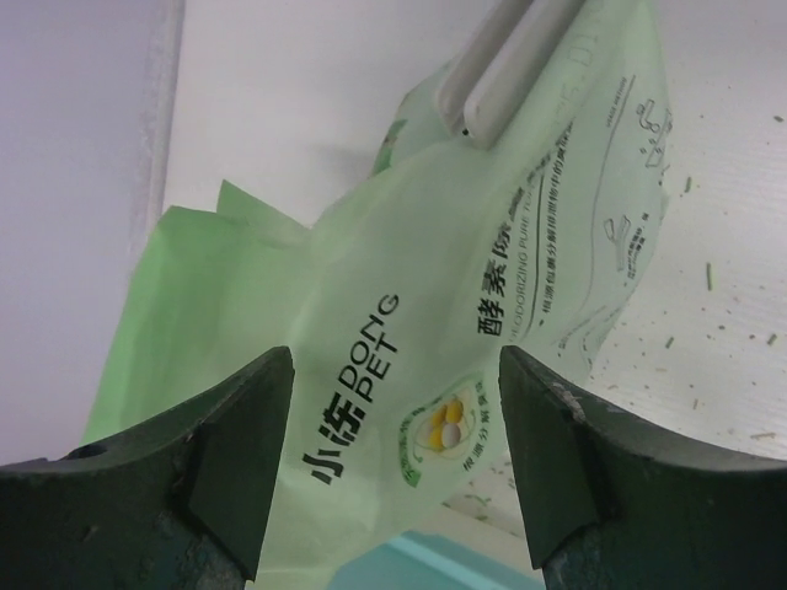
What's the remaining forward stroke to the long white clip @ (487, 82)? Roughly is fine.
=> 6 cm
How much space is there between your fingertips and the bag @ (465, 252)? Roughly is fine.
=> 4 cm
Compute the lateral displacement of the long white clip @ (487, 82) from the center of the fingertips. Roughly is fine.
=> 3 cm to the right
